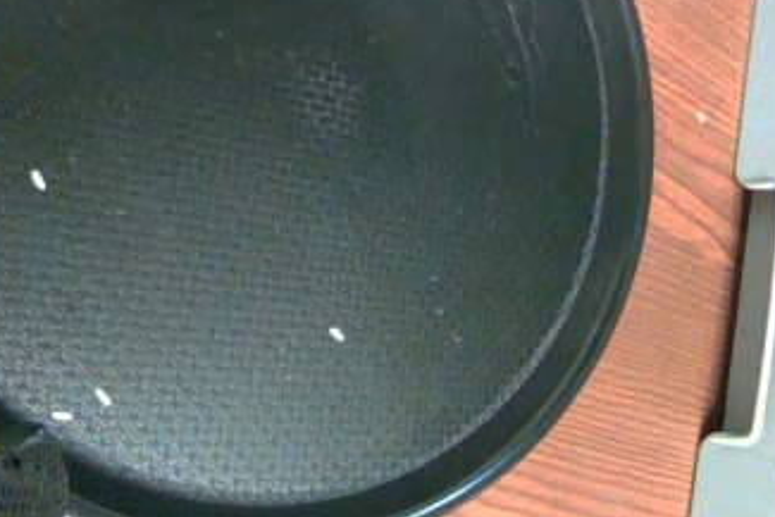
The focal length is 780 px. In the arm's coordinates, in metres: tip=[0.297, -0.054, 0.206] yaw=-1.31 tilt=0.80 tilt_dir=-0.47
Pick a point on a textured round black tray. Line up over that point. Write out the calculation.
Textured round black tray: at (215, 106)
Spot straight below the gripper: (81, 333)
Offset right in the picture ≈ 0.044 m
Offset up in the picture ≈ 0.087 m
Picture right, in the arm's axes = (cos(yaw), sin(yaw)) = (cos(-1.31), sin(-1.31)) = (0.258, -0.966)
Picture up, in the arm's axes = (-sin(yaw), cos(yaw)) = (0.966, 0.258)
Move = offset right × picture right + offset up × picture up = 0.044 × (0.258, -0.966) + 0.087 × (0.966, 0.258) = (0.095, -0.020) m
New position = tip + move = (0.297, -0.054) + (0.095, -0.020) = (0.392, -0.074) m
Distance to move = √(0.095² + (-0.020)²) = 0.097 m
Lined up before the move (within 0.02 m)? 0.097 ≥ 0.02, so no
